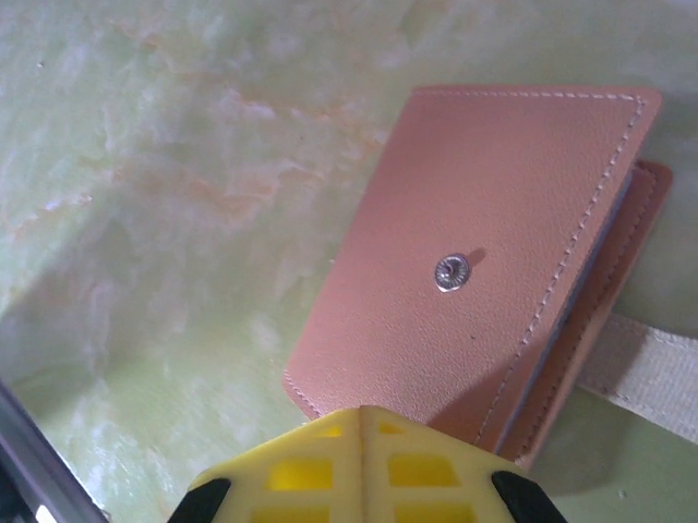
lens-to-point <566, 427> distance: 4 in
point <610, 460> depth (from camera): 4 in
point <503, 241> depth: 4 in
distance point <356, 109> to point <566, 427>: 5 in
point <594, 347> distance to camera: 4 in
